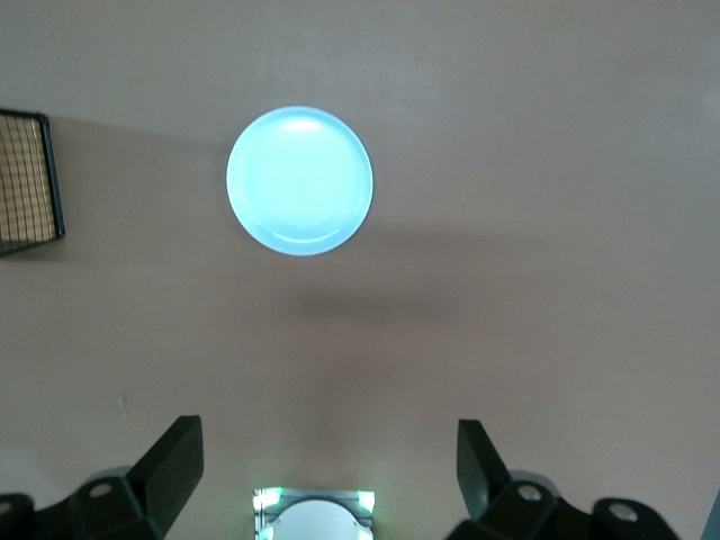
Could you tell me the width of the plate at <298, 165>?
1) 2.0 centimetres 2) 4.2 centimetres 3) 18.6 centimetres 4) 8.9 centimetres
3
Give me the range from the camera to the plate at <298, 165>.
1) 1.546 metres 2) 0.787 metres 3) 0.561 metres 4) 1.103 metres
3
